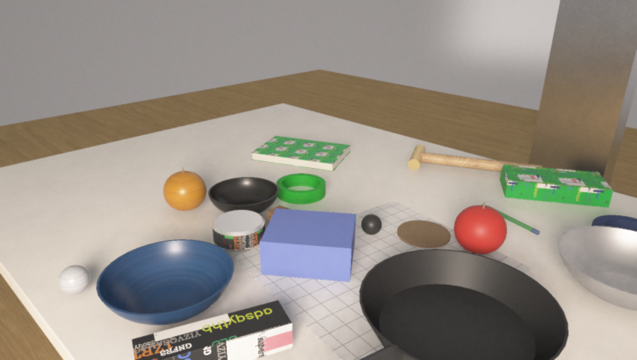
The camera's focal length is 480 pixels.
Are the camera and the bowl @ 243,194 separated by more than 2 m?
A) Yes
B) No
B) No
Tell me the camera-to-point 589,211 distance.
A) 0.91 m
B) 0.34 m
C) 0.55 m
A) 0.91 m
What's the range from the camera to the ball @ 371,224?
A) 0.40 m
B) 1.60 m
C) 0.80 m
C) 0.80 m
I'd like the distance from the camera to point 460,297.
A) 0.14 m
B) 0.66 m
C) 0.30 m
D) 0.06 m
B) 0.66 m
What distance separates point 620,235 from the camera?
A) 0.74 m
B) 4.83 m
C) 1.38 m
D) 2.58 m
A) 0.74 m
